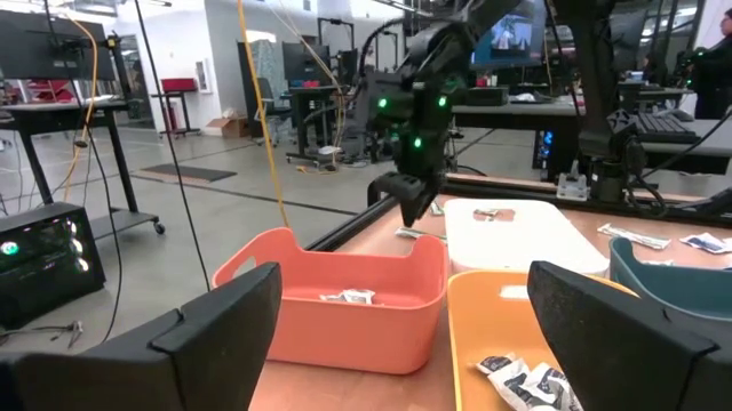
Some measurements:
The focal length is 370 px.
Please tell me the depth of the surface at (208, 375) as seen from the camera.
(A) 6.9 centimeters
(B) 4.3 centimeters
=> A
Please tell me the depth of the surface at (144, 262) as seen from the camera.
(A) 328.9 centimeters
(B) 529.4 centimeters
(C) 204.3 centimeters
=> C
Please tell me the depth of the surface at (510, 386) as seen from the camera.
(A) 6.3 centimeters
(B) 25.9 centimeters
(C) 12.8 centimeters
(D) 52.7 centimeters
=> B
